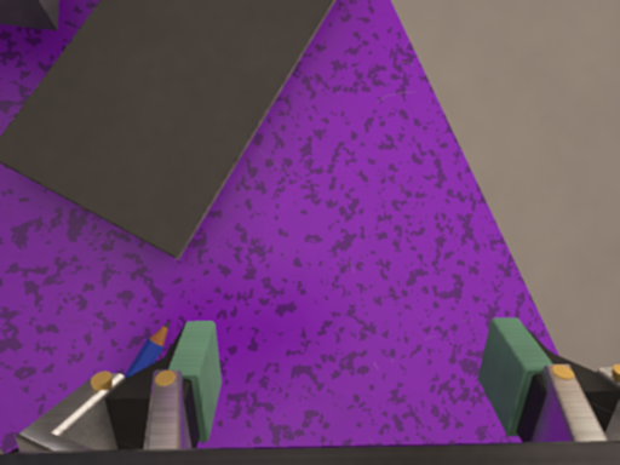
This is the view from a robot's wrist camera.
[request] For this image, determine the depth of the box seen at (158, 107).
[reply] 18.5 centimeters.
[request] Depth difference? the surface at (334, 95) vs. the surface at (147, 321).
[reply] 3.1 centimeters.
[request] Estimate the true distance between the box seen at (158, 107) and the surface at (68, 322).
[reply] 10.6 centimeters.
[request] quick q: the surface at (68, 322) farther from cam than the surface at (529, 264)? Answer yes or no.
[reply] No.
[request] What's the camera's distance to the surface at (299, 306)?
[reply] 22.2 centimeters.
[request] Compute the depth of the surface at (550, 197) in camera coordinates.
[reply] 26.6 centimeters.
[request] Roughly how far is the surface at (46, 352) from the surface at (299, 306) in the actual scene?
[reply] 11.8 centimeters.
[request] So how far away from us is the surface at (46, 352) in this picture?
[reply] 19.2 centimeters.
